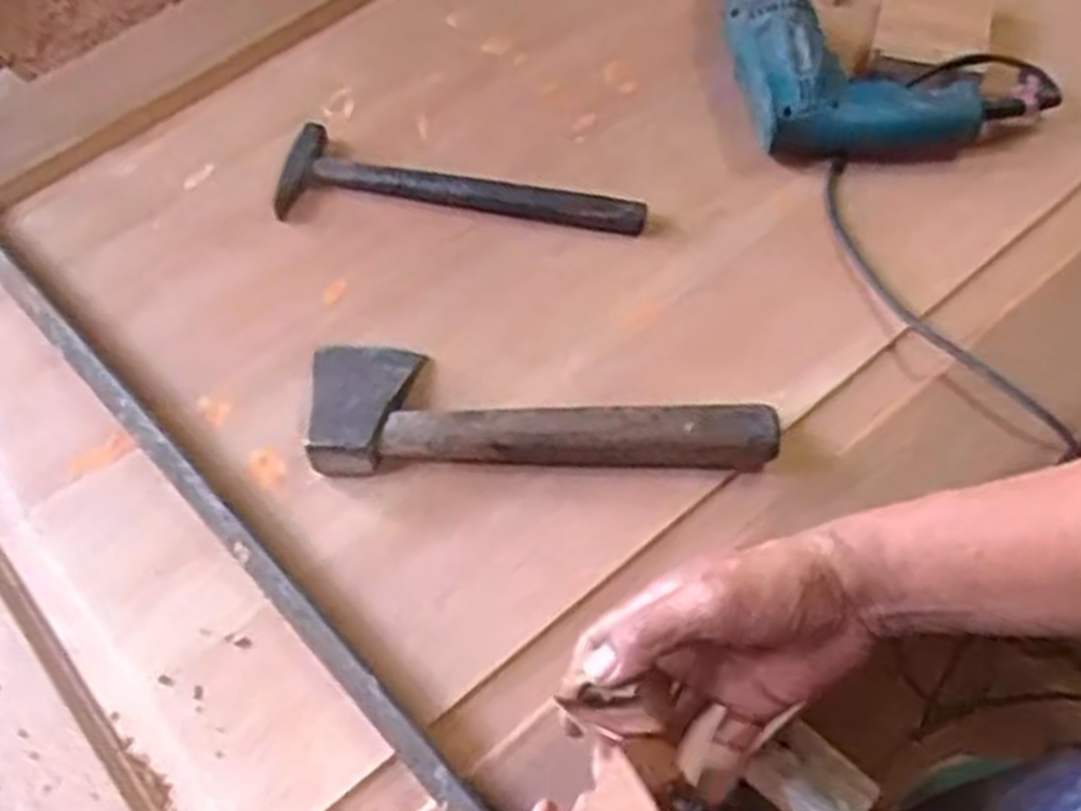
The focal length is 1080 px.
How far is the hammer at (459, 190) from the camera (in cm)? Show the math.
Opposite edges: (275, 188), (647, 206)
True size parallel to the image plane ≈ 28.8 cm
Size in the image = √((647 - 275)² + (206 - 188)²) = 372 px
Distance = focal length · true size / size in the image = 1080 · 28.8 / 372 = 83.6 cm
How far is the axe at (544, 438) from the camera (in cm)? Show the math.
Opposite edges: (310, 410), (776, 410)
True size parallel to the image plane ≈ 31.5 cm
Size in the image = 776 - 310 = 466 px
Distance = focal length · true size / size in the image = 1080 · 31.5 / 466 = 73.0 cm
